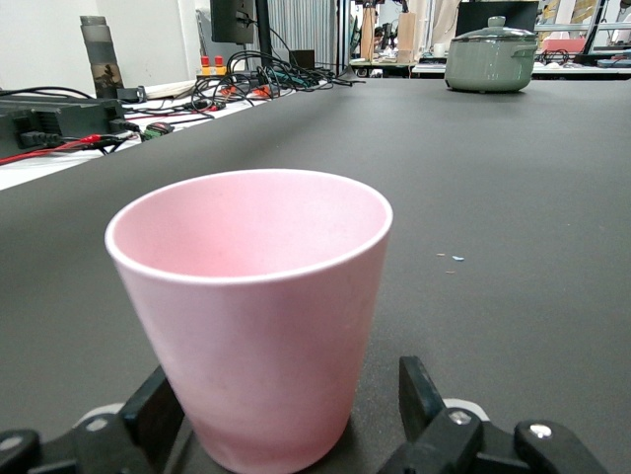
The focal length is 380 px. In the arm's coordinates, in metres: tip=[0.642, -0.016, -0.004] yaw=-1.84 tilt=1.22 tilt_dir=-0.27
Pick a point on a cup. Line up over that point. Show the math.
Cup: pixel (256, 316)
Spot straight below the gripper: (294, 385)
Error right in the image ≈ 0.000 m
Error up in the image ≈ -0.058 m, after correcting for the viewing angle (in raw pixels, the point is above the landing spot)
Image right, in the arm's axes = (cos(yaw), sin(yaw)) = (cos(-1.84), sin(-1.84)) = (-0.266, -0.964)
Image up, in the arm's axes = (-sin(yaw), cos(yaw)) = (0.964, -0.266)
Move = error right × image right + error up × image up = 0.000 × (-0.266, -0.964) + (-0.058) × (0.964, -0.266) = (-0.056, 0.015) m
Goal = tip + move = (0.642, -0.016) + (-0.056, 0.015) = (0.586, -0.001) m
Length of the move = √((-0.056)² + 0.015²) = 0.058 m
Lined up before the move (within 0.02 m)? 0.058 ≥ 0.02, so no
